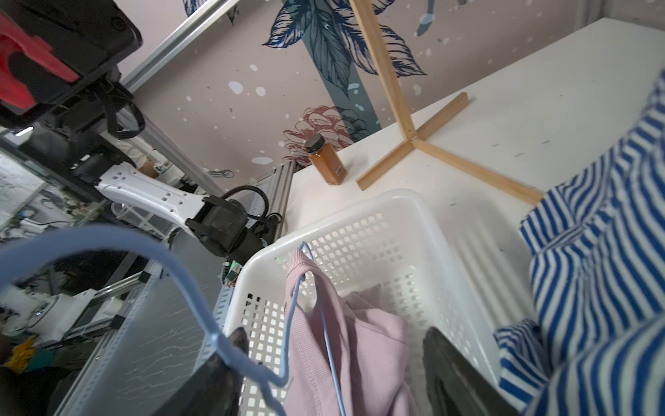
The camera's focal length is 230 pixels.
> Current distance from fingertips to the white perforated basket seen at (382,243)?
Around 22.6cm to the white perforated basket seen at (382,243).
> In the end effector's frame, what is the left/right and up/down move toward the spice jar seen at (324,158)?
The sideways and vertical offset from the gripper's axis to the spice jar seen at (324,158) is 2.3cm left and 4.6cm down.
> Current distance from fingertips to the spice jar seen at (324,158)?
Around 41.4cm to the spice jar seen at (324,158).
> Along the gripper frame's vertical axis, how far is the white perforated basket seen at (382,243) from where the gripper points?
The gripper's vertical error to the white perforated basket seen at (382,243), expressed in its own frame, is 9.4cm down.
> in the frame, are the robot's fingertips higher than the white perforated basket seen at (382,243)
No.
